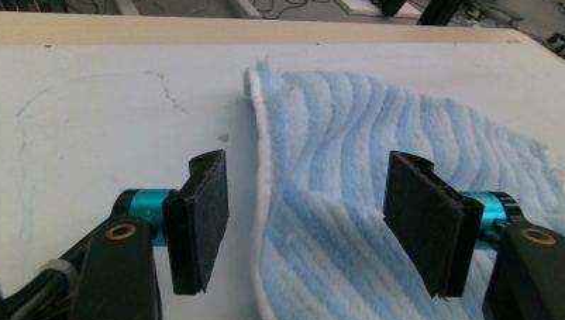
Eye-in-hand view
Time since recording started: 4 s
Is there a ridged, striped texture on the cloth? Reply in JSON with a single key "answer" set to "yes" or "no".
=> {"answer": "yes"}
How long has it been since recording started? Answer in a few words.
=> 4 seconds
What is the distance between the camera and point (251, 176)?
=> 15.7 cm.
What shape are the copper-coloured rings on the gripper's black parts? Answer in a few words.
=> Round, like small rings
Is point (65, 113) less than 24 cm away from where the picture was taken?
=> Yes.
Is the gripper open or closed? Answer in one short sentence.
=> The gripper is open.
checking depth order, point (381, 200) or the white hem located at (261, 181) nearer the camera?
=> The white hem located at (261, 181).
